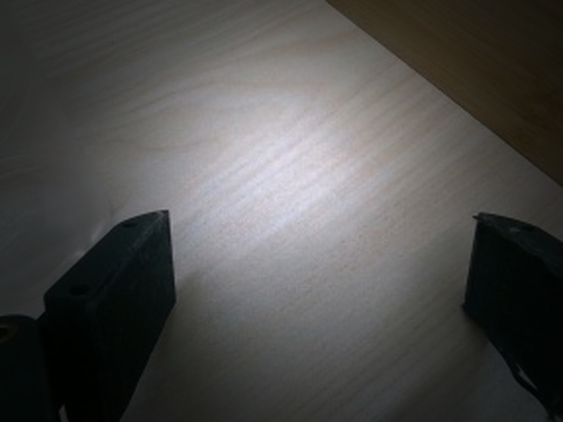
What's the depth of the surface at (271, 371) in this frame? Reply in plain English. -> Relative to the camera, the surface at (271, 371) sits at a depth of 9.6 cm.
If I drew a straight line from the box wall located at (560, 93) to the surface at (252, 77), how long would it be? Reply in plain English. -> The vector from the box wall located at (560, 93) to the surface at (252, 77) has a length of 8.9 cm.
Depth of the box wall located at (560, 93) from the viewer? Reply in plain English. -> The distance from the camera to the box wall located at (560, 93) is 10.6 cm.
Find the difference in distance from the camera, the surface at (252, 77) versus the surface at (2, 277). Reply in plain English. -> Measured from the camera, the surface at (252, 77) sits behind the surface at (2, 277) by 3.7 cm.
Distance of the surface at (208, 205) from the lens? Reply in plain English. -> The surface at (208, 205) has a depth from the camera of 11.9 cm.
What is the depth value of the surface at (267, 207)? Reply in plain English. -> The surface at (267, 207) lies at roughly 11.8 cm from the camera.
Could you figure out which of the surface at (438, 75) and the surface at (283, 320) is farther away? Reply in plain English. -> Comparing the surface at (438, 75) with the surface at (283, 320), the object at greater depth is the surface at (438, 75).
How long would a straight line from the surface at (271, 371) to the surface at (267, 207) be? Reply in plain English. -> Between the surface at (271, 371) and the surface at (267, 207), the distance is 4.3 cm.
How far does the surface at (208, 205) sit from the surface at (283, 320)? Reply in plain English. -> The distance separating the surface at (283, 320) and the surface at (208, 205) is roughly 3.9 cm.
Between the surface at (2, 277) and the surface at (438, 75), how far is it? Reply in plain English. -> A string stretched from the surface at (438, 75) to the surface at (2, 277) would measure 13.7 cm.
